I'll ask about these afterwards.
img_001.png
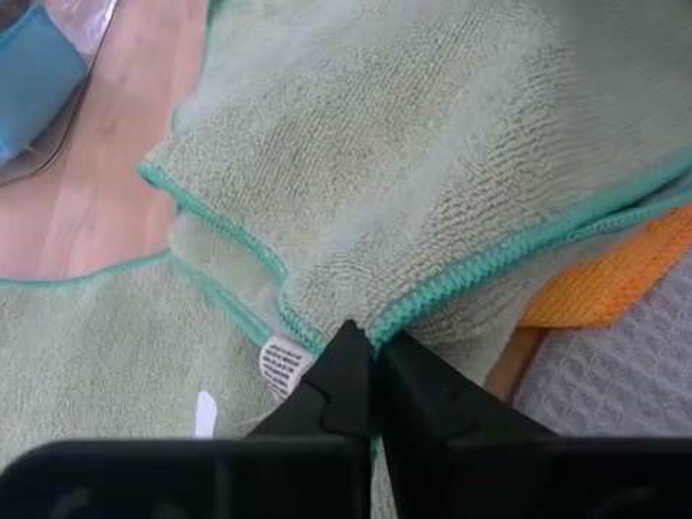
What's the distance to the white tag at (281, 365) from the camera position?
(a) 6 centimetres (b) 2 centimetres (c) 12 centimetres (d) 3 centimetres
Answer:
(c) 12 centimetres
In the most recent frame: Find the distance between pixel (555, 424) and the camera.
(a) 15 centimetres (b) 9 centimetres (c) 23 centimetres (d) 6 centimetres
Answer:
(a) 15 centimetres
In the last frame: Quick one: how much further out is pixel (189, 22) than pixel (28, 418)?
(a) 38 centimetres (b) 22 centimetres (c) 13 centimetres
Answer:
(c) 13 centimetres
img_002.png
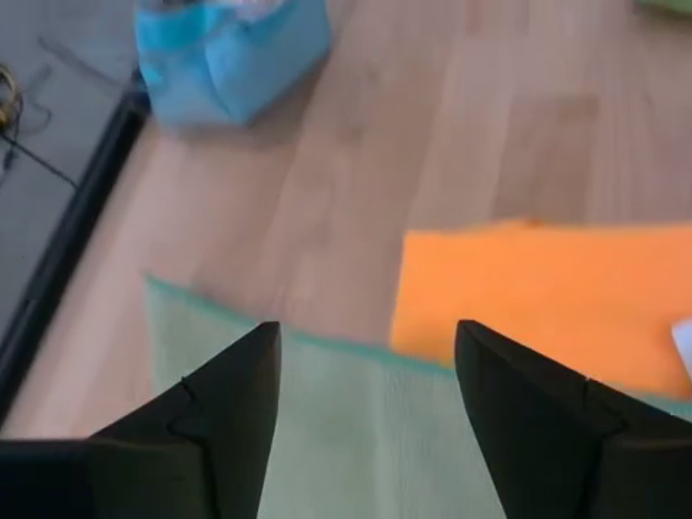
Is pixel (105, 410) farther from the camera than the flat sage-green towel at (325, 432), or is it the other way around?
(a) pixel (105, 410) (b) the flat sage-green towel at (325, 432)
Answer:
(a) pixel (105, 410)
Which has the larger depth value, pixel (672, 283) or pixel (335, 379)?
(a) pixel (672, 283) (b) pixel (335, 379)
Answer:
(b) pixel (335, 379)
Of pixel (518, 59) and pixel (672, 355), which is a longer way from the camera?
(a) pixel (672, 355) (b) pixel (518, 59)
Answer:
(b) pixel (518, 59)
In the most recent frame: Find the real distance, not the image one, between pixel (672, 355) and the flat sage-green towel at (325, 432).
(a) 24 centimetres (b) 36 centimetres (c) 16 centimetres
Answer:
(c) 16 centimetres
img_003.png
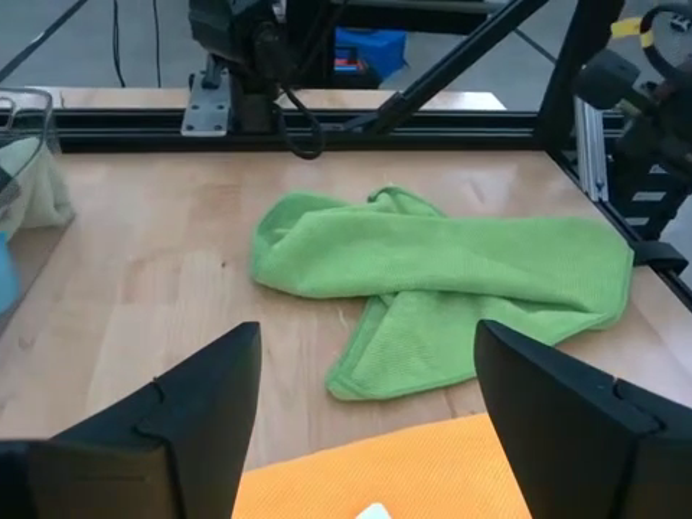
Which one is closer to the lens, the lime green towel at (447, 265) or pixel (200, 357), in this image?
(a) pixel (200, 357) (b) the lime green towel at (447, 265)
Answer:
(a) pixel (200, 357)
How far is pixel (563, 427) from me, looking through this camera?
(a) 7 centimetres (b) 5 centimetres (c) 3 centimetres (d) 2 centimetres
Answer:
(a) 7 centimetres
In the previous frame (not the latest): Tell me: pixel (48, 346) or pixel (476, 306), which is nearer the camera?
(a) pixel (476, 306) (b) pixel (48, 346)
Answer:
(a) pixel (476, 306)
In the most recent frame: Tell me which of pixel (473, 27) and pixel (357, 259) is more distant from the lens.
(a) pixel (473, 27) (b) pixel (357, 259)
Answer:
(a) pixel (473, 27)
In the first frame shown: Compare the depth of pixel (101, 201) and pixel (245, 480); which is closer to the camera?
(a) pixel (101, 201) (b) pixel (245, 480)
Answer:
(b) pixel (245, 480)
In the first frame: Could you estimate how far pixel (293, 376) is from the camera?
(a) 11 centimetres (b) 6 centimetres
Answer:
(a) 11 centimetres
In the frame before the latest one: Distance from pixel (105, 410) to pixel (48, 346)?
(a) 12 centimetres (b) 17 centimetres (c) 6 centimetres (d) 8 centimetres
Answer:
(d) 8 centimetres
